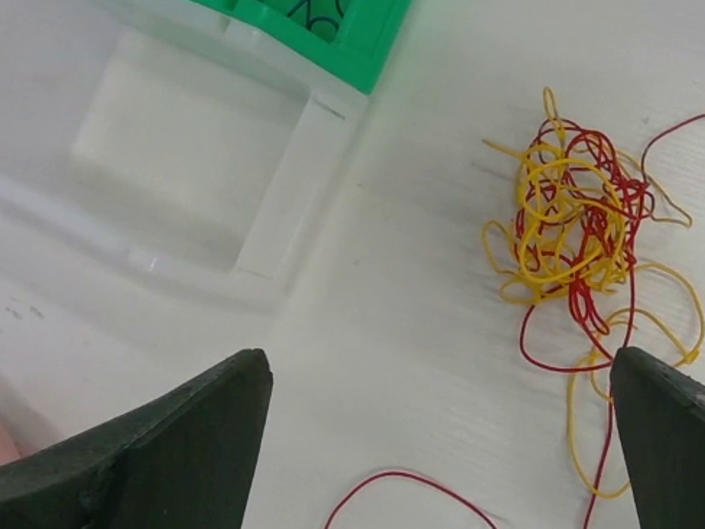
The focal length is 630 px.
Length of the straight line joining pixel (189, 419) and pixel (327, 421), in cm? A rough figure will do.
25 centimeters.
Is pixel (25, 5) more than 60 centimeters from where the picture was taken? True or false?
False.
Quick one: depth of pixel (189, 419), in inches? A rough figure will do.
4 inches.
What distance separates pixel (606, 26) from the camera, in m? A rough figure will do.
0.31 meters.
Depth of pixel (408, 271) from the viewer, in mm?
340 millimeters.
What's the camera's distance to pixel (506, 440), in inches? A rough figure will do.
13 inches.
